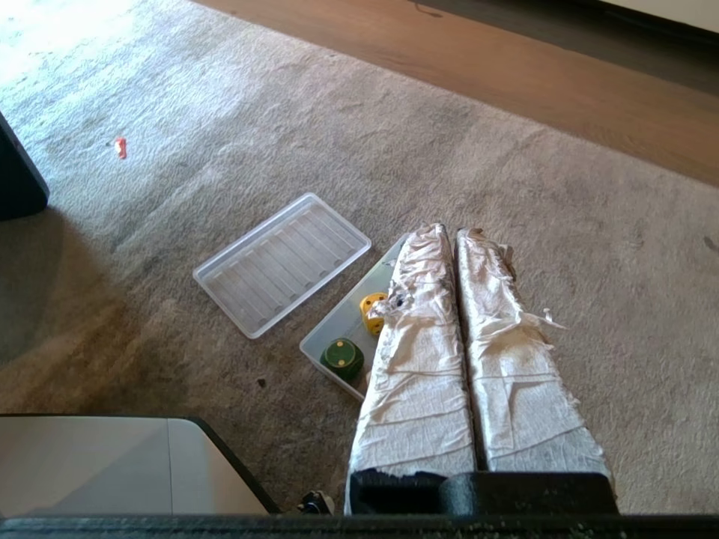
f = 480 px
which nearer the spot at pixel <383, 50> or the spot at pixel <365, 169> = spot at pixel <365, 169>
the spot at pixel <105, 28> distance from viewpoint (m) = 1.38
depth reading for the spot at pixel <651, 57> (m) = 1.16
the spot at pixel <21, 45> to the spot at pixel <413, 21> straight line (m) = 1.04
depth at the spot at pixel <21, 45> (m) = 1.36
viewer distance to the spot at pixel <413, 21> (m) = 1.31
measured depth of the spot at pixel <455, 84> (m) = 1.15
